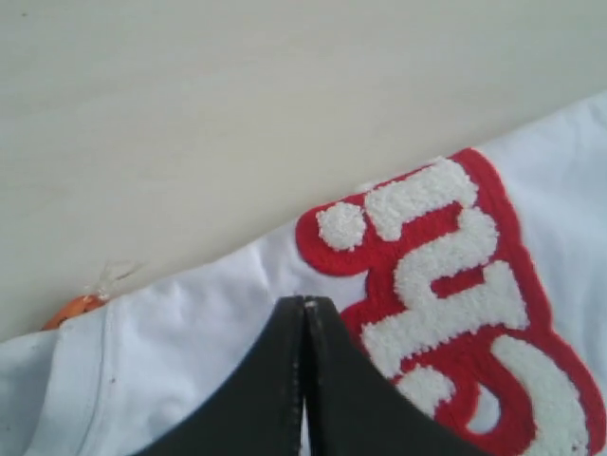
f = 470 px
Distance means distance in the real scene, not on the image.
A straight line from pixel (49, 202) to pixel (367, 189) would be 15.1 cm long.
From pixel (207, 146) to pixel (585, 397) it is 20.6 cm.
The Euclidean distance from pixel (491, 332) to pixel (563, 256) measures 5.3 cm.
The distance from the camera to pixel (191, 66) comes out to 24.7 cm.
